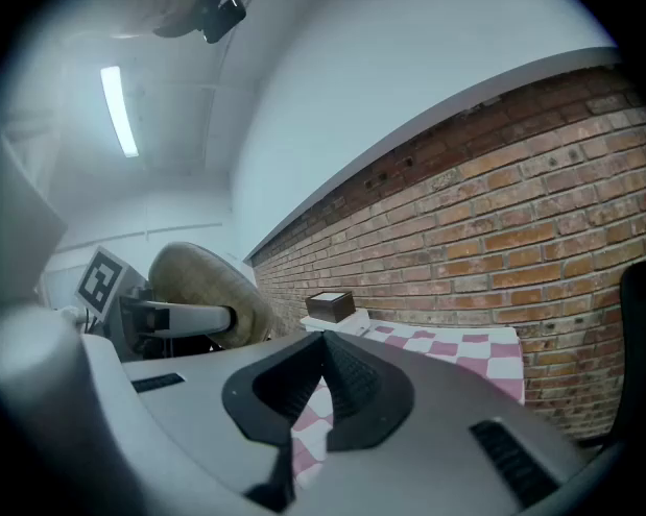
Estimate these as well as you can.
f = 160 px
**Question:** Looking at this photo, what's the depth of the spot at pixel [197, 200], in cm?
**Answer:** 202

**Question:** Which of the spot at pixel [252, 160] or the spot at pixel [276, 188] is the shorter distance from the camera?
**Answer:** spot at pixel [276, 188]

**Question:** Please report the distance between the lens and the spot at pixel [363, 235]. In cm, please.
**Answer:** 70

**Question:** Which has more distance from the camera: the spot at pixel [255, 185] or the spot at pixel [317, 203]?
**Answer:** spot at pixel [255, 185]

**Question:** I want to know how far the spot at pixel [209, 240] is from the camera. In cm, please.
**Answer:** 209

